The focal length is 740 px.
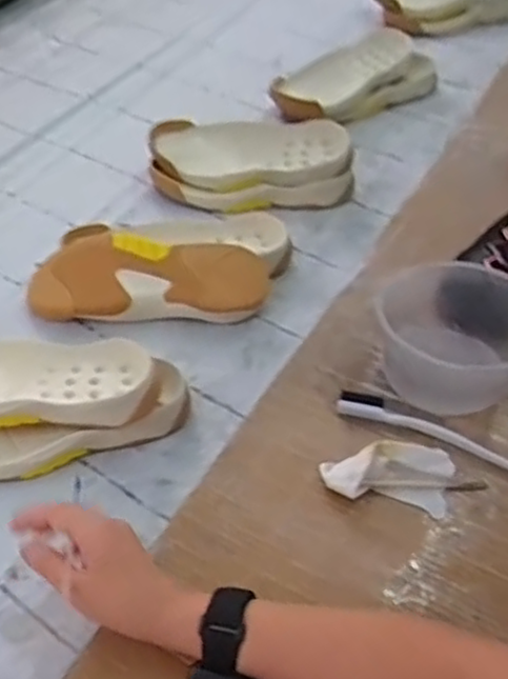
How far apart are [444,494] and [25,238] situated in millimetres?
561

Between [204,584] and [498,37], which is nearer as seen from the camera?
[204,584]

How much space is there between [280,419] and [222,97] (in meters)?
0.703

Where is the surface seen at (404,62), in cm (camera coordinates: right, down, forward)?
(22.0, -40.6, 119.8)

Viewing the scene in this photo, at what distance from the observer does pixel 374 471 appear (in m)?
0.586

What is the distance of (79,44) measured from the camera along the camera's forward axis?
4.258 ft

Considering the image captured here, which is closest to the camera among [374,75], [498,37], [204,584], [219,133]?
[204,584]

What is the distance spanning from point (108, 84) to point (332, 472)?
82.0cm

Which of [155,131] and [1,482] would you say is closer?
[1,482]

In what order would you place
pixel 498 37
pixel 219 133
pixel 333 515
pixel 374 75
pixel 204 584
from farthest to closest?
pixel 498 37 → pixel 374 75 → pixel 219 133 → pixel 333 515 → pixel 204 584

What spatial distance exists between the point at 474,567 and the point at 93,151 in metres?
0.763

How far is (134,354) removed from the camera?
654mm

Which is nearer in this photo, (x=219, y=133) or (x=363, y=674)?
(x=363, y=674)

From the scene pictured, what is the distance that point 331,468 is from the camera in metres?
0.588

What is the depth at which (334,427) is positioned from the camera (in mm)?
638

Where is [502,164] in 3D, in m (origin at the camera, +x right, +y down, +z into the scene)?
(0.288, -0.199, 0.934)

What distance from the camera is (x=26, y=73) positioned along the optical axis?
120.6cm

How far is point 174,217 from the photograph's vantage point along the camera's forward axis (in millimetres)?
948

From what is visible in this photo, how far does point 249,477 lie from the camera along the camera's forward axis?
59.2cm

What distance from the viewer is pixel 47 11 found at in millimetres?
1396

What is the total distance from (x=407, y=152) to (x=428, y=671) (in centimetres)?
82.3

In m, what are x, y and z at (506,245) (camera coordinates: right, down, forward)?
(0.242, -0.086, 0.760)

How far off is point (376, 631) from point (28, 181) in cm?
77.8
